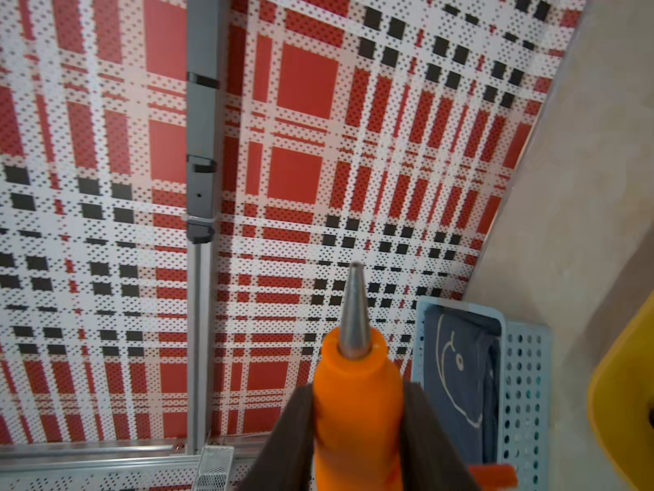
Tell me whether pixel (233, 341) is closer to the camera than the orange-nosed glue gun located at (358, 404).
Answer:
nope
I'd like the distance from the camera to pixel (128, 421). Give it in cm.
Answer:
53.4 cm
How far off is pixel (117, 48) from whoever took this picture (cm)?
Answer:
32.0 cm
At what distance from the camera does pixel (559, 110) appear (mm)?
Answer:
337 mm
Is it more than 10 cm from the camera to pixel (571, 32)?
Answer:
yep
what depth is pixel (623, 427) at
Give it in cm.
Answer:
20.7 cm
